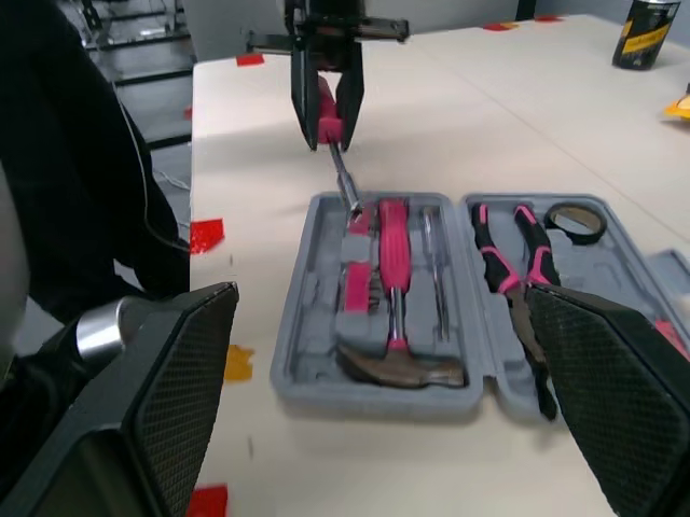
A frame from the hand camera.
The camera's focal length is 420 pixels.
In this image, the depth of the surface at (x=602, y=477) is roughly 73 mm.
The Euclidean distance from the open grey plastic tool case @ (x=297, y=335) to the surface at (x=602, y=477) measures 214 mm.
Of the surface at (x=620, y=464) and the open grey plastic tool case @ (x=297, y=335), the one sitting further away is the open grey plastic tool case @ (x=297, y=335).
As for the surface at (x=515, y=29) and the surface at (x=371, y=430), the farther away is the surface at (x=515, y=29).
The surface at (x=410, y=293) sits 286 mm from the camera.
